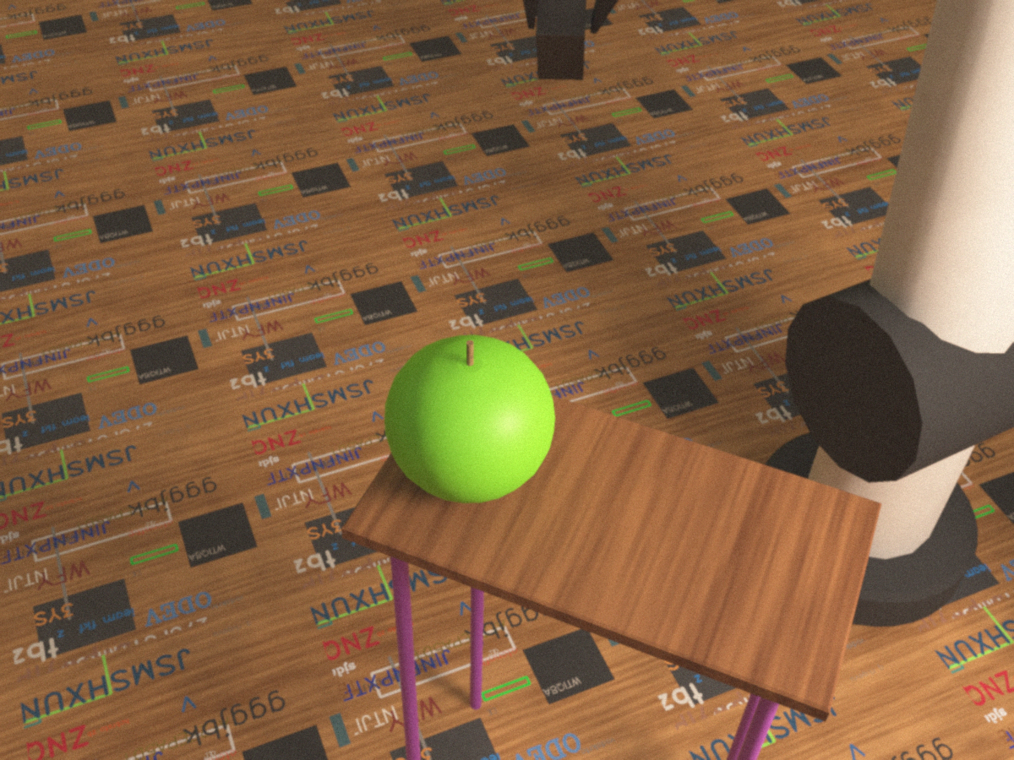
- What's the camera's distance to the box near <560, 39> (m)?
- roughly 0.848 meters
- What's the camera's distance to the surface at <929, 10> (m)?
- roughly 1.237 meters
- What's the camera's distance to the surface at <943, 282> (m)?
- roughly 0.551 meters
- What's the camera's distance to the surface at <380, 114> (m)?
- roughly 1.071 meters
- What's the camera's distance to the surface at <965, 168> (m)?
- roughly 0.512 meters
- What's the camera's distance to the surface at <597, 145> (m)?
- roughly 1.046 meters
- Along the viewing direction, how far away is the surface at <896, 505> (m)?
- roughly 0.659 meters
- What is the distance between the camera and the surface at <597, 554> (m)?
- roughly 0.412 meters
